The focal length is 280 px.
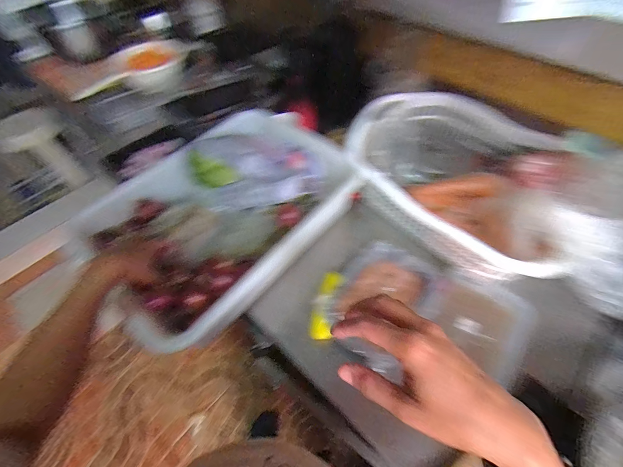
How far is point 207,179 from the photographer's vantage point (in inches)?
23.09

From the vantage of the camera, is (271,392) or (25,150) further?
(25,150)

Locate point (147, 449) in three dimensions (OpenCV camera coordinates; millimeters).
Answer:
(-612, 806, 1027)

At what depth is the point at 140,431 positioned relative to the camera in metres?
1.06

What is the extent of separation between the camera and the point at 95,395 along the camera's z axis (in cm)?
110.5

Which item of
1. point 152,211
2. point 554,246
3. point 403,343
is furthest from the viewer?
point 152,211

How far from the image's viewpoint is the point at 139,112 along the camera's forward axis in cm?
84.6

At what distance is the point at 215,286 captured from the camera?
17.15 inches

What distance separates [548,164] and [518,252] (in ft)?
0.74

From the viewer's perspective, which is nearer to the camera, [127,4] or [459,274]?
[459,274]

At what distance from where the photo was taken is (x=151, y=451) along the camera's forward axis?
1.02 metres

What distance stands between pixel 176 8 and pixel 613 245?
4.700ft

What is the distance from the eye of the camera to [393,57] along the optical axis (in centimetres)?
67.5

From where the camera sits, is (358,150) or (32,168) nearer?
(358,150)

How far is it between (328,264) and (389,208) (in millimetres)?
198

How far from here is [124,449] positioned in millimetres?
1022

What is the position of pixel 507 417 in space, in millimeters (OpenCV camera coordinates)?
(120, 113, 169)

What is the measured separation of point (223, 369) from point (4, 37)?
1324mm

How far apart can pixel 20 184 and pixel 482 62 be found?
232.7cm

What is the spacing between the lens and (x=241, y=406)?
1.12 metres

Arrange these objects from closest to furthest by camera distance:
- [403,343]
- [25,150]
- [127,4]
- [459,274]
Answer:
1. [403,343]
2. [459,274]
3. [127,4]
4. [25,150]

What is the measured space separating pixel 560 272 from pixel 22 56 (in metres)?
1.50

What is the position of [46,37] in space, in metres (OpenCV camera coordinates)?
(-0.877, -0.648, 0.911)
